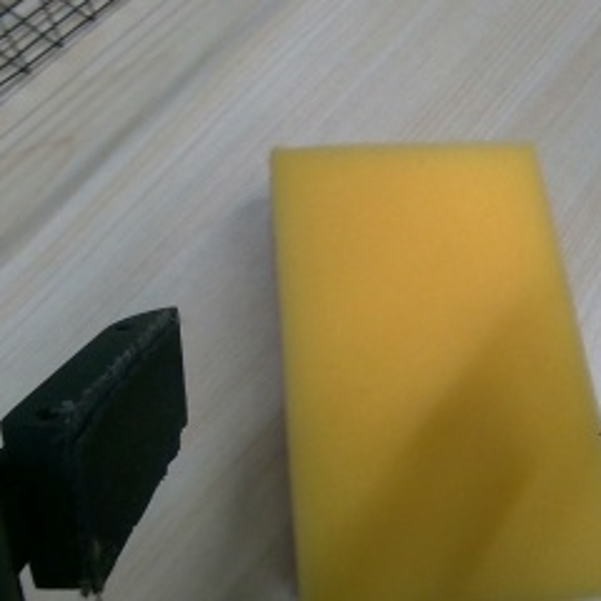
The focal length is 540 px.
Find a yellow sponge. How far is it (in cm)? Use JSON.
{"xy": [446, 364], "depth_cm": 12.1}
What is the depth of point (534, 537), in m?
0.111
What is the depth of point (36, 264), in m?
0.147
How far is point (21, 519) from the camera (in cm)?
6.4
